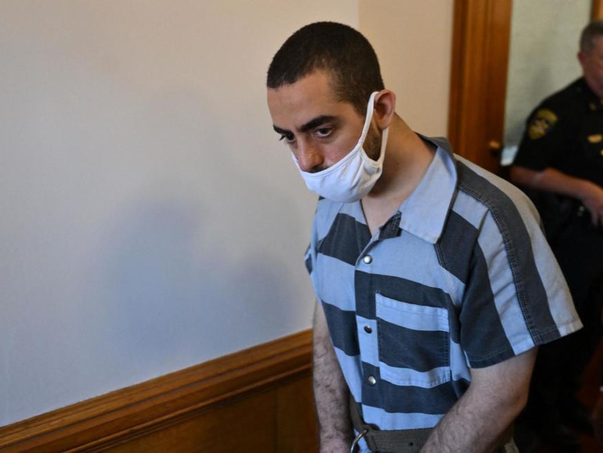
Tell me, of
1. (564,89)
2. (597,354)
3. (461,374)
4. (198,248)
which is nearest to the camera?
(461,374)

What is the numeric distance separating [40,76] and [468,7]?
152 cm

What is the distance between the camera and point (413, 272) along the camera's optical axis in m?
1.10

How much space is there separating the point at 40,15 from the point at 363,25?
995 mm

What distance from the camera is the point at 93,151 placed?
55.7 inches

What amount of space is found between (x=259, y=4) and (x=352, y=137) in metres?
0.71

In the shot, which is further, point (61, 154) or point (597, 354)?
point (597, 354)

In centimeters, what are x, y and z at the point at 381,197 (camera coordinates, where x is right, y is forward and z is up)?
(16, 120, 6)

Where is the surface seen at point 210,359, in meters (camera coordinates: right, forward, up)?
(-0.26, 1.73, -0.37)

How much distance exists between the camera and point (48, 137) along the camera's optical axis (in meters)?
1.35

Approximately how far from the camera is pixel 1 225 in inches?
52.1

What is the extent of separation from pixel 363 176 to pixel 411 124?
1.12 m

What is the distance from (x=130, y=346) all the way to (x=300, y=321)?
56 cm

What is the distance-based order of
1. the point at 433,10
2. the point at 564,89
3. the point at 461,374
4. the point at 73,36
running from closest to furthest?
the point at 461,374 → the point at 73,36 → the point at 433,10 → the point at 564,89

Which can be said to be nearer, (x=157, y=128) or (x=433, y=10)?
(x=157, y=128)

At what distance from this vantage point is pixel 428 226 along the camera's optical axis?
1.07 metres

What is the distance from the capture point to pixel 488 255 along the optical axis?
3.36 ft

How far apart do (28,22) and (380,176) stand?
2.64 feet

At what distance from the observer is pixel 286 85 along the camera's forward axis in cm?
107

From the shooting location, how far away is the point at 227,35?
5.16 ft

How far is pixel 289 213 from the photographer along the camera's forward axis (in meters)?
1.81

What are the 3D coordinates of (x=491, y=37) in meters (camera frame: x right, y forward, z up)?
(0.73, 2.34, 0.73)

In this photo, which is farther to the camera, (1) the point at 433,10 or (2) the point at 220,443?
(1) the point at 433,10
